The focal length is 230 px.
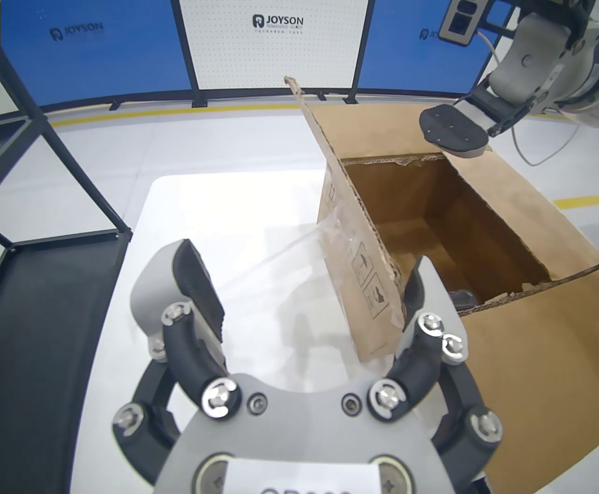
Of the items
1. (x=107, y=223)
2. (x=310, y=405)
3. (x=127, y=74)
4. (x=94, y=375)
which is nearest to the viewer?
(x=310, y=405)

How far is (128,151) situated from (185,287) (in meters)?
2.133

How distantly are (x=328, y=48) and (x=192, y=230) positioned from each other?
237.2cm

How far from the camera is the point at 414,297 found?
0.328 ft

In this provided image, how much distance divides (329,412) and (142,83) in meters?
2.717

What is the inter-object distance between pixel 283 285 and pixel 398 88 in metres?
2.887

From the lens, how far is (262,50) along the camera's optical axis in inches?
72.59

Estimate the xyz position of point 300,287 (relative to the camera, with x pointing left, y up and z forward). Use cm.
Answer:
(0.3, -6.6, 37.3)

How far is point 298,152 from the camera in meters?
1.731

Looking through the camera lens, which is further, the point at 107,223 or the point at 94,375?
the point at 107,223

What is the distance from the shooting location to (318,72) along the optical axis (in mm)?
2079

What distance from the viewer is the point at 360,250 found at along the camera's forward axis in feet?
0.803

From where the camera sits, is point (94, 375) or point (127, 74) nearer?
point (94, 375)

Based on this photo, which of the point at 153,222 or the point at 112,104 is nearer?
the point at 153,222

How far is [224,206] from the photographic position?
468mm

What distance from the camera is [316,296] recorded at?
0.366m

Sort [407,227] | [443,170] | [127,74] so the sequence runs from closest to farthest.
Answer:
[443,170]
[407,227]
[127,74]

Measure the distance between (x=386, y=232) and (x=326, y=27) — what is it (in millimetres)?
2310

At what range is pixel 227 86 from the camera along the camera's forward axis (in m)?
2.024

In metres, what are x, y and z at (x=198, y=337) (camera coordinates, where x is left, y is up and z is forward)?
(0.035, -0.030, 0.074)

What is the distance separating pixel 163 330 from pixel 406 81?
10.208ft

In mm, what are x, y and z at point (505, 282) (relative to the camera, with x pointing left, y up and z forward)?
(-303, -51, 321)

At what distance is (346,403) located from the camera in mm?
58
